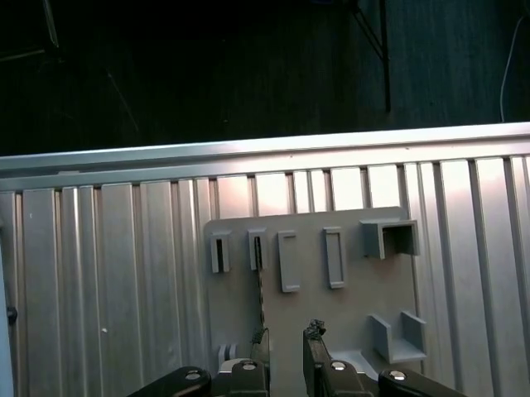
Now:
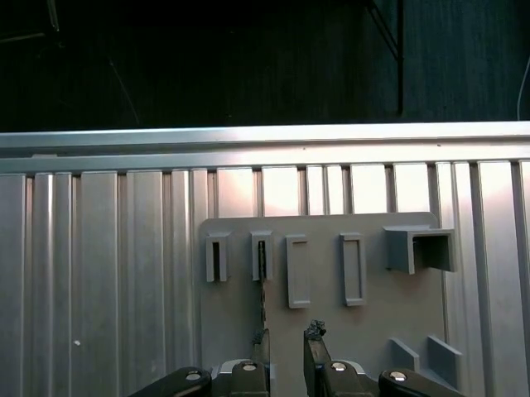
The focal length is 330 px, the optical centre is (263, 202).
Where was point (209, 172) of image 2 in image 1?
[211, 180]
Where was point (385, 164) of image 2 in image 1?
[360, 166]
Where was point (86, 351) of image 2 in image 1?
[113, 336]
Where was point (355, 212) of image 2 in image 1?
[336, 209]
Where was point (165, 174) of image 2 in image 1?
[172, 183]
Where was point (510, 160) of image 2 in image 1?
[467, 159]
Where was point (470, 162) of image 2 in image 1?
[434, 162]
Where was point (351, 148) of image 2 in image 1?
[331, 154]
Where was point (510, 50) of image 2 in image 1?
[491, 45]
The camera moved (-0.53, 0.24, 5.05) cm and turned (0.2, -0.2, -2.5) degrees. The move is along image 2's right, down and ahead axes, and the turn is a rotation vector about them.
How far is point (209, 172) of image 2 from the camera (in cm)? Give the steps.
Match in image 1: (211, 180)
Lens distortion: small
Corrected for the turn = (211, 180) rotated by (-0.2, 0.2, 2.5) degrees = (213, 179)
Parallax in y = 179 − 172 = 7 px, too small to triangulate
Depth ≈ 29.2 cm
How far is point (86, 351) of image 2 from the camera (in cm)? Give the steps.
Match in image 1: (113, 336)
Lens distortion: small
Corrected for the turn = (113, 336) rotated by (-0.2, 0.2, 2.5) degrees = (108, 330)
Parallax in x = 108 − 86 = 22 px
Pixels from centre = 108 − 263 = -155 px
Depth = (focal length × move right − pixels from centre × move ahead) ÷ parallax = (330 × (-0.53) − (-155) × 5.05) ÷ 22 = (-174.9 − (-782.75)) ÷ 22 = 607.85 ÷ 22 = 27.6 cm
